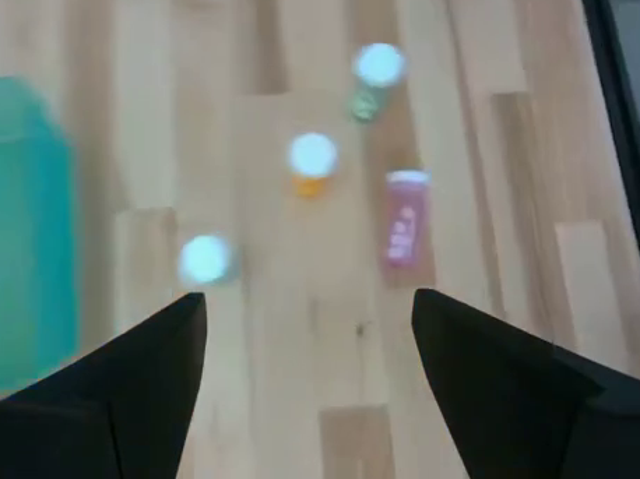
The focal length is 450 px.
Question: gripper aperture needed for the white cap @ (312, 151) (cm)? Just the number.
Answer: 2.8

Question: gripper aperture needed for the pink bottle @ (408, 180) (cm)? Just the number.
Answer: 2.7

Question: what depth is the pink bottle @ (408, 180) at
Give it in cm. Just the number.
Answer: 30.1

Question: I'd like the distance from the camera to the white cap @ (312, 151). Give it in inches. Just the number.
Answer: 10.4

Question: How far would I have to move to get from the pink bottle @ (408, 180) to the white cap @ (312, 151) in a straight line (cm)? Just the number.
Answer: 7.8

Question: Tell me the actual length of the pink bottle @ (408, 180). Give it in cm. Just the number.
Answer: 6.6

